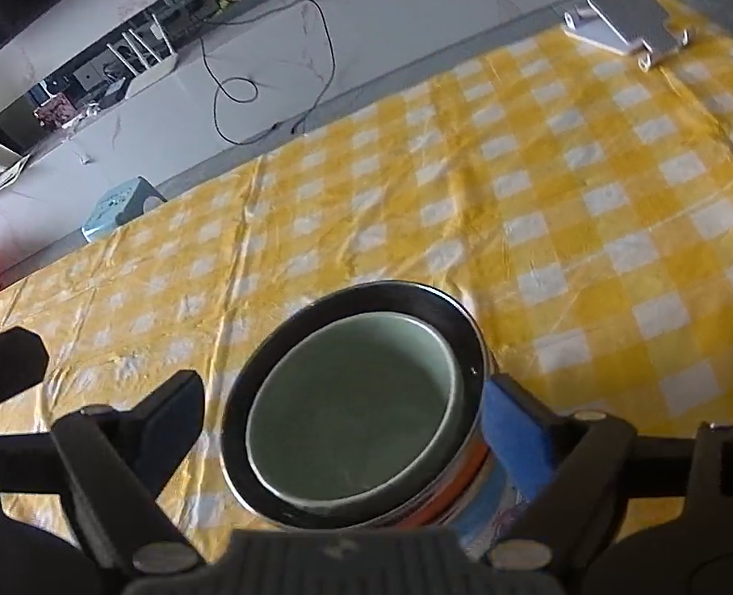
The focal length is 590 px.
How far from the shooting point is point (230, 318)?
21.03 inches

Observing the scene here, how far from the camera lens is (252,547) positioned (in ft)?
0.20

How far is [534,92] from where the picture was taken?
1.812ft

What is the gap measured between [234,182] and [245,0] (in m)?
1.31

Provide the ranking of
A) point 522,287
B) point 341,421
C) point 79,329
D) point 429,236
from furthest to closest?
point 79,329 > point 429,236 > point 522,287 > point 341,421

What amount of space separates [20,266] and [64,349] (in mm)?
1751

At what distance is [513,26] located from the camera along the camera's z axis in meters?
1.54

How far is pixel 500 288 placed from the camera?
16.38 inches

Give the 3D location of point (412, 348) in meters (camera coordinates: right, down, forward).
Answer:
(0.021, 0.023, 0.275)

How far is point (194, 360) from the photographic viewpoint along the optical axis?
0.52 metres

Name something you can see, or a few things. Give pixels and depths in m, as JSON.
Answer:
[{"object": "dark-rimmed bowl", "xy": [468, 342], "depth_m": 0.252}, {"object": "yellow checked table", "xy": [678, 221], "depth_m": 0.373}, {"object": "pale green bowl", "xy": [347, 423], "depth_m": 0.280}, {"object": "white stand", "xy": [630, 15], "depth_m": 0.495}]

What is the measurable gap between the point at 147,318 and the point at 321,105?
127.0 centimetres

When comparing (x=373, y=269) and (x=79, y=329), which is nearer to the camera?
(x=373, y=269)

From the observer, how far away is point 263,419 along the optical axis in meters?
0.28

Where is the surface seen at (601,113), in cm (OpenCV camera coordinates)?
(20.7, -15.6, 48.2)

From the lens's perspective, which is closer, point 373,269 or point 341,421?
point 341,421

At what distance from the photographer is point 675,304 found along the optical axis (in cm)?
33.7

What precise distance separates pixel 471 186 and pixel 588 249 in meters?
0.14
